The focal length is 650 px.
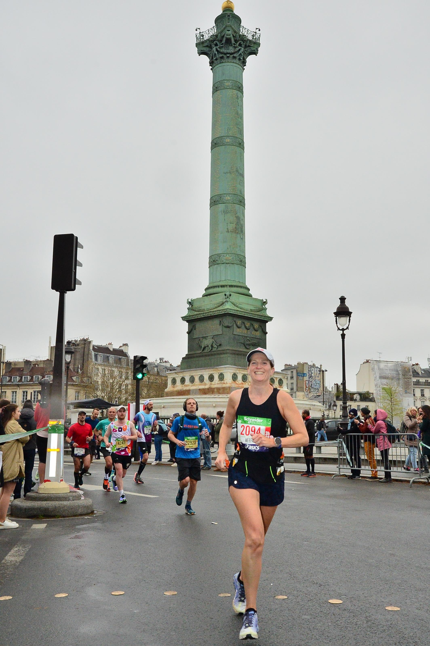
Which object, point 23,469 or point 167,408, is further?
point 167,408

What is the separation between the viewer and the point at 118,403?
6384 centimetres

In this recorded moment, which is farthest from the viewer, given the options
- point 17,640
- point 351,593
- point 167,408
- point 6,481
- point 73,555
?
point 167,408

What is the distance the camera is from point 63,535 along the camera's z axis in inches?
306

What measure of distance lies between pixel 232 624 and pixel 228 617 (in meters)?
0.15

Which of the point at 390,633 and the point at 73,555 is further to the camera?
the point at 73,555

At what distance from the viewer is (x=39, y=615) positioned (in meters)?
4.48

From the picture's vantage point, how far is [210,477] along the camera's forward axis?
17172 millimetres

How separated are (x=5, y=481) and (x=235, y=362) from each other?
3132 centimetres

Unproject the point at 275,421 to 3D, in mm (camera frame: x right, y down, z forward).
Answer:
(413, 675, 4465)

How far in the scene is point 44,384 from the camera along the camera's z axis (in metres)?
29.8

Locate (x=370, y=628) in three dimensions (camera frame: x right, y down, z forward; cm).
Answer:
(99, 196, 416)

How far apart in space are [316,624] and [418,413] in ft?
50.8

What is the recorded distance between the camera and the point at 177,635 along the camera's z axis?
403 centimetres

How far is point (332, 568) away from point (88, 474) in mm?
12243

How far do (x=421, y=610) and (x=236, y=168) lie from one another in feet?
130

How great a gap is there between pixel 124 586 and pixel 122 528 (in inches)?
123

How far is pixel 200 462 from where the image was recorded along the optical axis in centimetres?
1022

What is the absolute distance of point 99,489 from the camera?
13.8 meters

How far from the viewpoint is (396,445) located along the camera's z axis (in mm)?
15992

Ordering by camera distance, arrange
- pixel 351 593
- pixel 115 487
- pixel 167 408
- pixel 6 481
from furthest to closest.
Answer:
pixel 167 408
pixel 115 487
pixel 6 481
pixel 351 593

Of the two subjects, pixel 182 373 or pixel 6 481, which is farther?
pixel 182 373

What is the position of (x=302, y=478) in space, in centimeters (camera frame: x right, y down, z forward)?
(223, 397, 1659)
